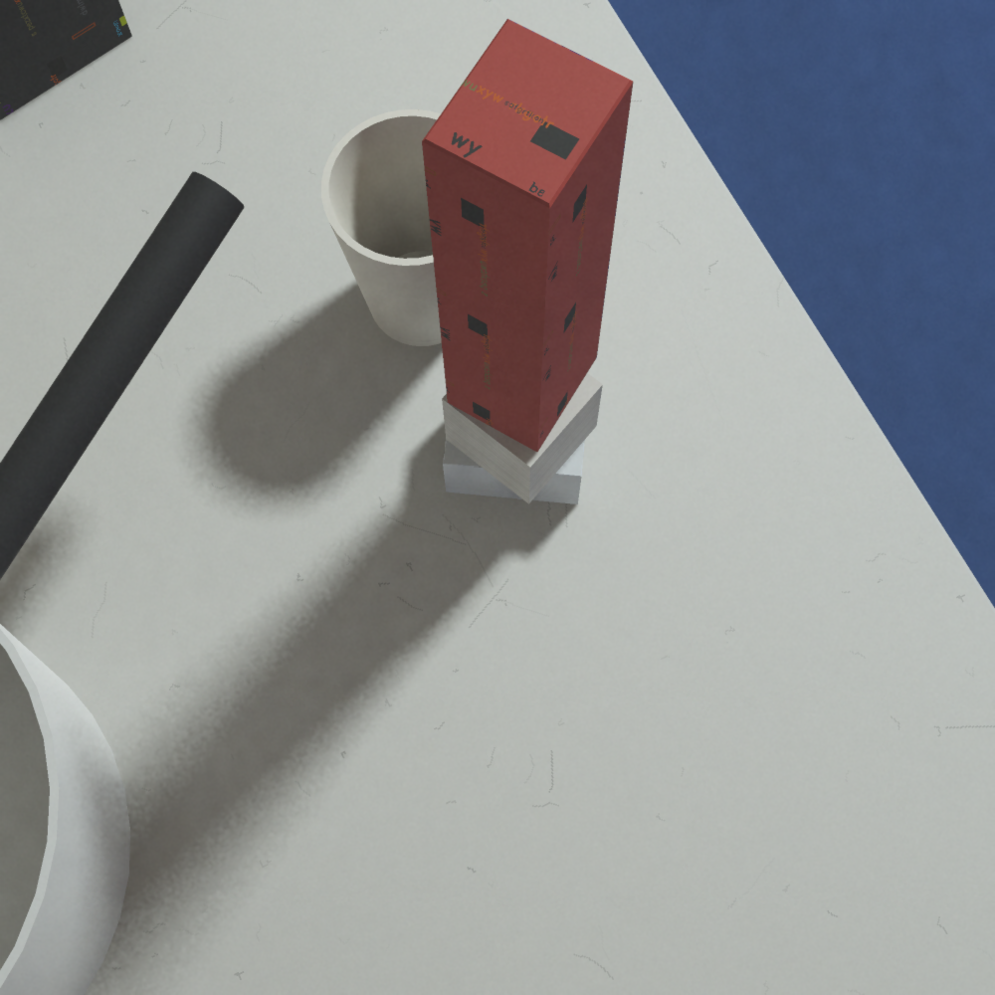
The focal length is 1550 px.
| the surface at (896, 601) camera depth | 647 millimetres |
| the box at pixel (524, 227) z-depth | 427 millimetres |
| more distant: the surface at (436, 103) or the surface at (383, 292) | the surface at (436, 103) |
